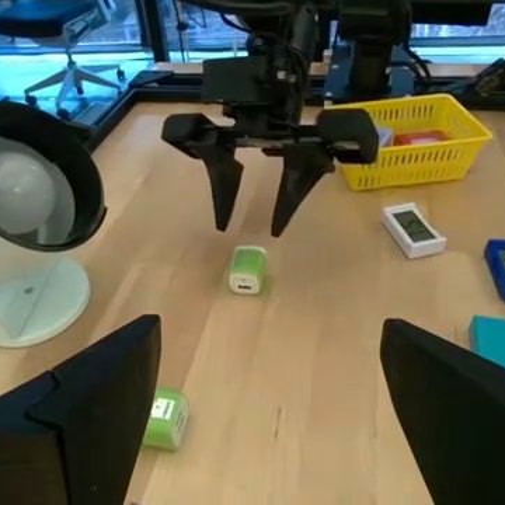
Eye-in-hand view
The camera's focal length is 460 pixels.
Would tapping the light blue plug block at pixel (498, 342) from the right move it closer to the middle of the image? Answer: yes
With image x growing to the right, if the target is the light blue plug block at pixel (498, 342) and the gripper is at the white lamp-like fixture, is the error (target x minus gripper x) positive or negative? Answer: positive
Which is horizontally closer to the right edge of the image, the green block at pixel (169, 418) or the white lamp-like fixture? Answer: the green block
